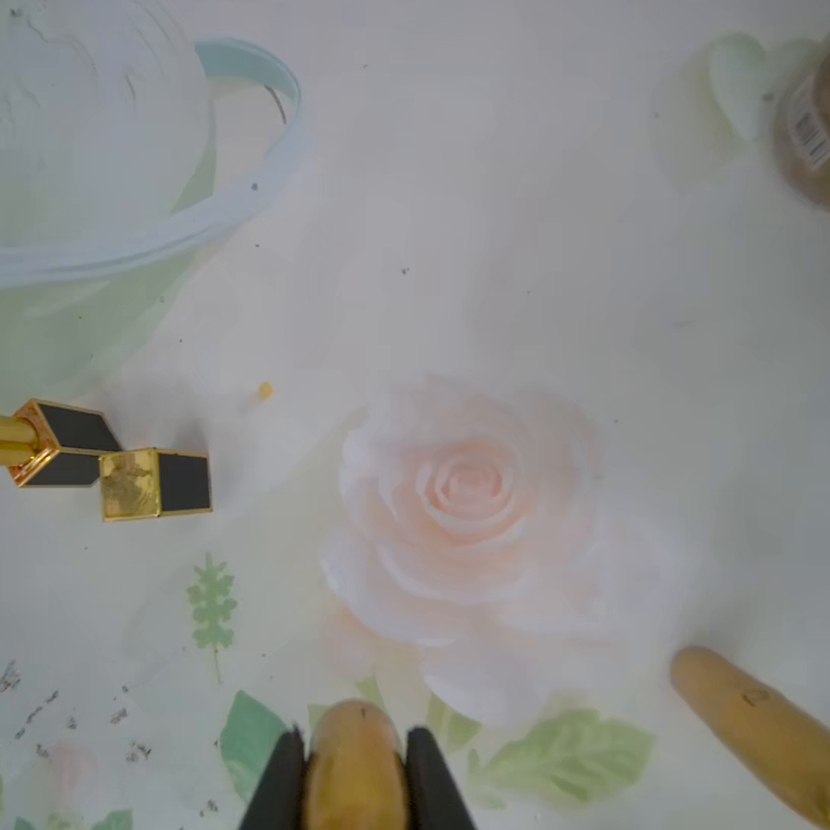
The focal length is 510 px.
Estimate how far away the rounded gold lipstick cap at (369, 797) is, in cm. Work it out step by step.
Physical size ≈ 1.6 cm
Edges: (303, 797), (409, 797)
Apparent size = 409 − 303 = 106 px
Depth = focal length × physical size / apparent size = 510 × 1.6 / 106 = 7.7 cm
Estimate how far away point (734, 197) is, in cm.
17.2
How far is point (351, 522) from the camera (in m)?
0.199
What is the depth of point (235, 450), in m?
0.211
